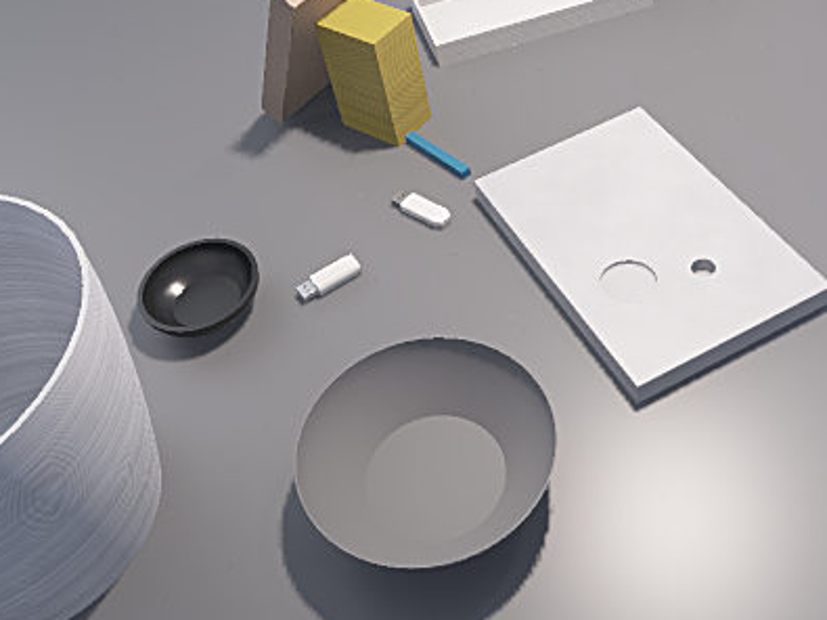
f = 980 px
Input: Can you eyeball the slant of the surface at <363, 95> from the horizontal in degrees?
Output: 90
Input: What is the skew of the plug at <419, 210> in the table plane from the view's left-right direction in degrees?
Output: 41
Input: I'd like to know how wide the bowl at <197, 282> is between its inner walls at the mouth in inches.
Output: 3.1
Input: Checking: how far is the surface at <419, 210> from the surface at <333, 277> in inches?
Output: 3.4
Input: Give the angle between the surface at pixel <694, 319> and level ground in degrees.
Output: 0
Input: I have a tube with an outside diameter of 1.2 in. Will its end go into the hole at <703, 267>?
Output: No.
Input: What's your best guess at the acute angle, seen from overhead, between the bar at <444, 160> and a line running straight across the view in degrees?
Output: 49
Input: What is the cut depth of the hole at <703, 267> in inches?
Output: 0.4
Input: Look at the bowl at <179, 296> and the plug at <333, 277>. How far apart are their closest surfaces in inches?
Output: 1.0
